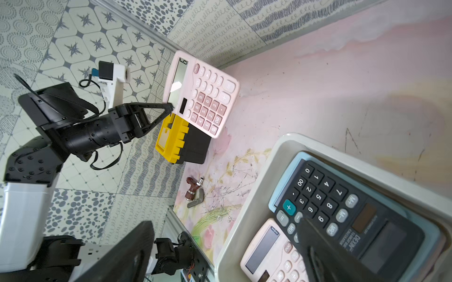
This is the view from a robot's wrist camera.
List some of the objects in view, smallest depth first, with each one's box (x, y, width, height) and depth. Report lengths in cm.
- black calculator: [274, 152, 151, 129], 18.8 cm
- white plastic bin: [215, 133, 237, 149], 29.6 cm
- yellow and black box: [155, 113, 56, 51], 58.9 cm
- brown metal fitting: [185, 177, 19, 24], 66.1 cm

